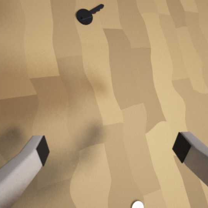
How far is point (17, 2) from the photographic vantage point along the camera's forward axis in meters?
0.169

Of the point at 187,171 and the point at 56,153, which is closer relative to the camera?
the point at 56,153

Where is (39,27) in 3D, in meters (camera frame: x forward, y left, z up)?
(0.173, 0.096, 0.113)

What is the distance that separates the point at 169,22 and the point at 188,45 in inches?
2.51

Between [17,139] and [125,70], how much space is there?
0.187m

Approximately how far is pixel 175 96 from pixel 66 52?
0.204 m

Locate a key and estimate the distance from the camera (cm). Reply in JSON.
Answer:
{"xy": [87, 14], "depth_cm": 19.8}

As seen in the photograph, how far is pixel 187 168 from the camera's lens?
0.696 ft

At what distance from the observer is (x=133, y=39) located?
0.224m

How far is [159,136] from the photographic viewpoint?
0.675ft

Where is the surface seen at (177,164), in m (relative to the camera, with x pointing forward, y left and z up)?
(0.207, -0.121, -0.100)

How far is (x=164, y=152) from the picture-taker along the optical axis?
0.203 m

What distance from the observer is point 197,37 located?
279mm

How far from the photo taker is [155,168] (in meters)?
0.193

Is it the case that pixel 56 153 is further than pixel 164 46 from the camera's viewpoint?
No

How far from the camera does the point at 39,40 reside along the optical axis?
0.559 ft

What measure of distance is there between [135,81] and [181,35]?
0.530 ft
